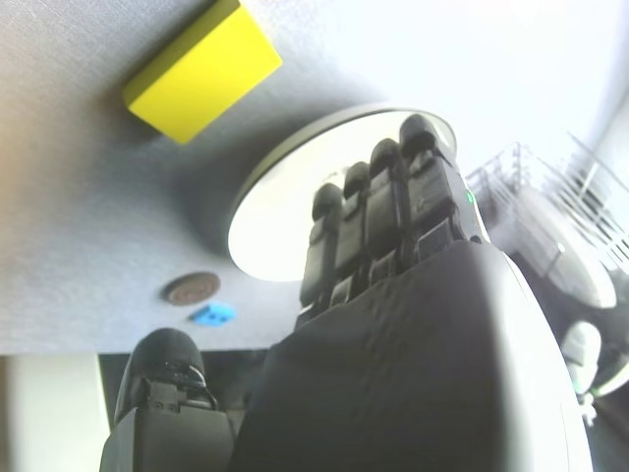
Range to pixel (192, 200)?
0.207 m
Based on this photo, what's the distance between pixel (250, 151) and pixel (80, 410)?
0.552 m
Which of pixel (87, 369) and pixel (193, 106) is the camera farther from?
pixel (87, 369)
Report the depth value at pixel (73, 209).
0.175 m
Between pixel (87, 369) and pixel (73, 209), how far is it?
0.500 m
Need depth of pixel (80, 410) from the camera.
0.495 m
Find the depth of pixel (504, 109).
0.291 m
